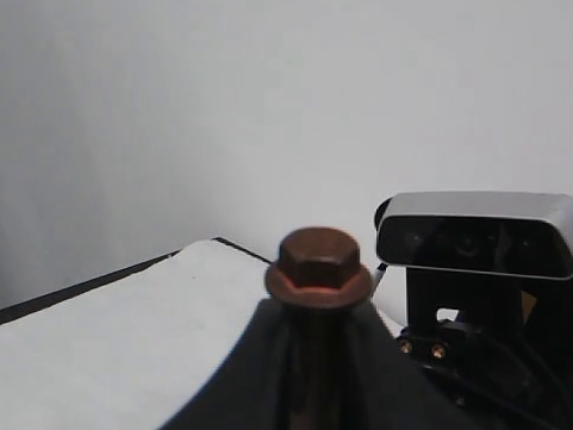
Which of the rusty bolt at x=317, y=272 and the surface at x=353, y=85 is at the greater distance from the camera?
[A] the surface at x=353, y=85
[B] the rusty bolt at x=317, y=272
[A] the surface at x=353, y=85
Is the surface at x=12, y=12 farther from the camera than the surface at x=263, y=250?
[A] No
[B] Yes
[B] Yes
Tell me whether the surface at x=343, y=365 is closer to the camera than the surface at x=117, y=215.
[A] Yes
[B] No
[A] Yes
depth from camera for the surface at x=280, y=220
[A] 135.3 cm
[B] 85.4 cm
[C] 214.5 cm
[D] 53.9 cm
[B] 85.4 cm
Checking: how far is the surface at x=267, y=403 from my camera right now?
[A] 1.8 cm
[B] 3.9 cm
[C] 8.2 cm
[C] 8.2 cm
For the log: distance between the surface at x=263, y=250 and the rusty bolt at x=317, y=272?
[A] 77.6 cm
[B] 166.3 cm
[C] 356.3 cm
[A] 77.6 cm
